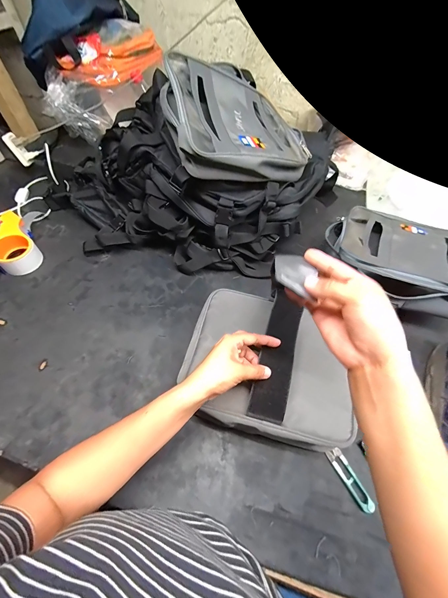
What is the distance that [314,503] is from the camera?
37.0 cm

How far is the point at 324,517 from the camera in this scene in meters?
0.36

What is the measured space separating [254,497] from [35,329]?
0.50 metres

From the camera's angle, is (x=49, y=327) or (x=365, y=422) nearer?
(x=365, y=422)

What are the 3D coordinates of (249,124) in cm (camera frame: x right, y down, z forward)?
(4.9, -33.2, 49.1)

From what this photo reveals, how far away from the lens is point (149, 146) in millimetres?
504

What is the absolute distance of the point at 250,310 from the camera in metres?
0.49

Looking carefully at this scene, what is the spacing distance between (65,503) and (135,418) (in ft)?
0.32

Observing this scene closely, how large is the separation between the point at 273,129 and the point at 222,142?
0.608 ft

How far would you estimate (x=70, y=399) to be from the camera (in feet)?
1.45

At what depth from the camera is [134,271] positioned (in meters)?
0.60

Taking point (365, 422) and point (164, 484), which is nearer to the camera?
point (365, 422)

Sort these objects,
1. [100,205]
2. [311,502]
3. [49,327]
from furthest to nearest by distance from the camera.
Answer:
[100,205]
[49,327]
[311,502]

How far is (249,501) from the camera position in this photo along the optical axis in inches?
14.57

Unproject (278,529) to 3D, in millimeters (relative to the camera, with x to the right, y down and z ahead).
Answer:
(76, 319, 356)

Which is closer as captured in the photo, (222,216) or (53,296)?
(222,216)

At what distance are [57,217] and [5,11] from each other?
1.04 metres

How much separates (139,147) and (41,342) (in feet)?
1.38

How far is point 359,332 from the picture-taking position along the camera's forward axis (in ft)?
0.72

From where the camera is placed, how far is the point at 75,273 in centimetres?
58.5

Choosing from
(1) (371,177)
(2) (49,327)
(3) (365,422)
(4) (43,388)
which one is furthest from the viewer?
(1) (371,177)

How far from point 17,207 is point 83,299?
1.244 feet

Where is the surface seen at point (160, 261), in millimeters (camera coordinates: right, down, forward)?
(-151, -90, 615)
